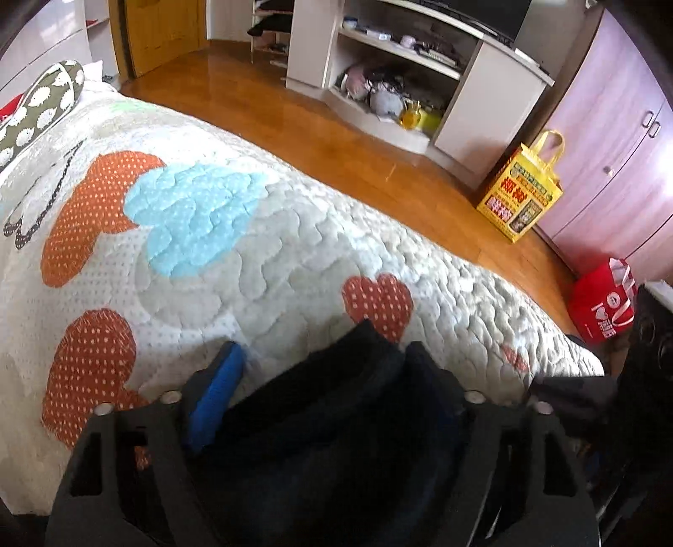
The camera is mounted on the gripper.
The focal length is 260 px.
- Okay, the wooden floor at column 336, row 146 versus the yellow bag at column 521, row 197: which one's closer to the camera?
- The yellow bag
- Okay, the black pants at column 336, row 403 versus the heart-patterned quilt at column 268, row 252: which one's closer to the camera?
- The black pants
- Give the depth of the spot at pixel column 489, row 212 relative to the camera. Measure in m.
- ~0.879 meters
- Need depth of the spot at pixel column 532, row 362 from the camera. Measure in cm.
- ~13.5 centimeters
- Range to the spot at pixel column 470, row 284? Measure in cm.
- ~18.4 centimeters
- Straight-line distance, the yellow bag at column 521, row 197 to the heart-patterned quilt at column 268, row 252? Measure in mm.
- ~1030 millimeters
